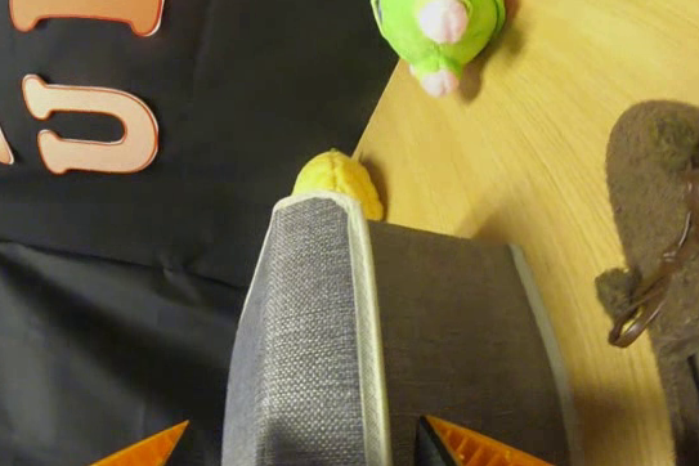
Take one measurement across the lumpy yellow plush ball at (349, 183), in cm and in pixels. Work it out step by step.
True size ≈ 10.0 cm
Edges: (302, 168), (376, 192)
Size in the image = √((376 − 302)² + (192 − 168)²) = 78 px
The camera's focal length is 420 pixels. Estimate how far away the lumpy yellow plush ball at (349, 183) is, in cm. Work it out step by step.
Distance from the camera = focal length × true size / size in the image = 420 × 10.0 / 78 = 53.8 cm
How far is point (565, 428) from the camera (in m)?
0.170
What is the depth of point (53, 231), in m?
1.044
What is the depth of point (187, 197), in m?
0.923
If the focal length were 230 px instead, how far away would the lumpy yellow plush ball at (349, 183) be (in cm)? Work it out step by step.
Distance from the camera = focal length × true size / size in the image = 230 × 10.0 / 78 = 29.5 cm
